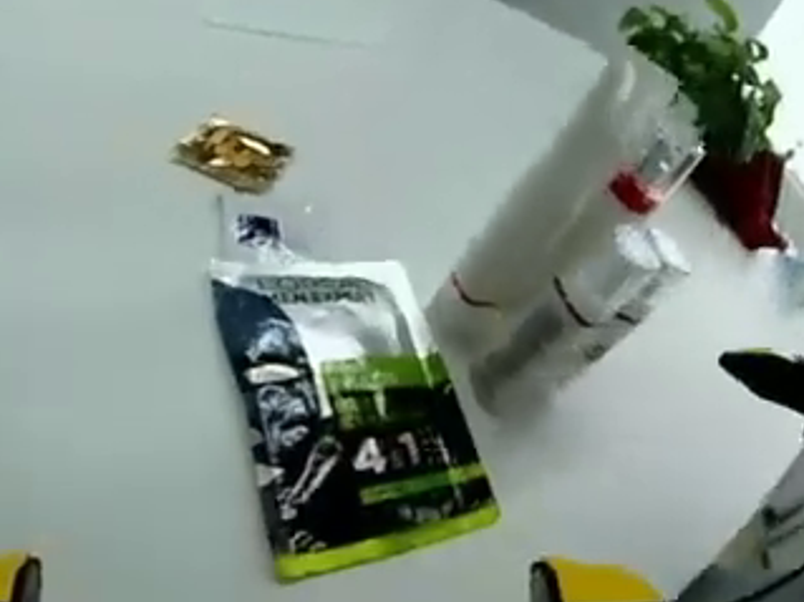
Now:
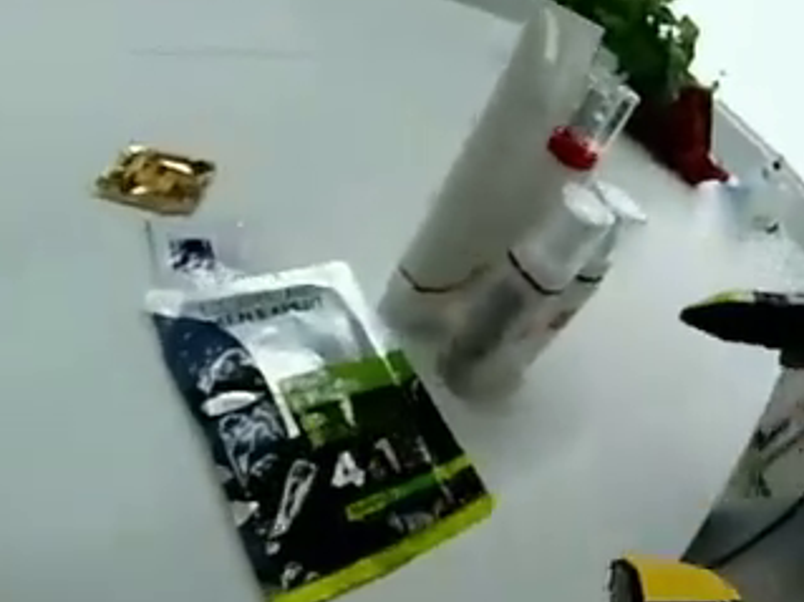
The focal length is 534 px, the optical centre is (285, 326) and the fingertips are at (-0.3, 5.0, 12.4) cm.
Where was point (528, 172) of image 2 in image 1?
[586, 206]
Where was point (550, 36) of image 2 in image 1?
[627, 80]
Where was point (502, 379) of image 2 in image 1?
[531, 398]
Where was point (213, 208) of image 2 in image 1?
[285, 191]
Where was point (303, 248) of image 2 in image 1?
[365, 242]
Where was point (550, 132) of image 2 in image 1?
[614, 171]
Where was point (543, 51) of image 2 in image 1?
[617, 93]
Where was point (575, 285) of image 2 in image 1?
[614, 322]
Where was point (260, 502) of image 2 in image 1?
[285, 469]
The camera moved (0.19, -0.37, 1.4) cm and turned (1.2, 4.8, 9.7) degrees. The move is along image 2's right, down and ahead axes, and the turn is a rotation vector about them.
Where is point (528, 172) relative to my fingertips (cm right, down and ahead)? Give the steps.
Match in image 1: (586, 206)
Lens distortion: too large to triangulate
Depth by eye ≈ 22.3 cm
Right of the camera ≈ 11.3 cm
Down from the camera ≈ -7.2 cm
Offset = (right, down, depth) - fingertips = (11.3, -7.2, 22.3) - (-0.3, 5.0, 12.4) = (11.6, -12.2, 9.9) cm
Would the fingertips close on that exact spot? no
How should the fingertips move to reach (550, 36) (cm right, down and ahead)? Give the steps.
Match in image 1: (627, 80)
Lens distortion: too large to triangulate
Depth by eye ≈ 16.7 cm
Right of the camera ≈ 10.4 cm
Down from the camera ≈ -11.3 cm
Offset = (right, down, depth) - fingertips = (10.4, -11.3, 16.7) - (-0.3, 5.0, 12.4) = (10.7, -16.3, 4.3) cm
Would the fingertips close on that exact spot? no
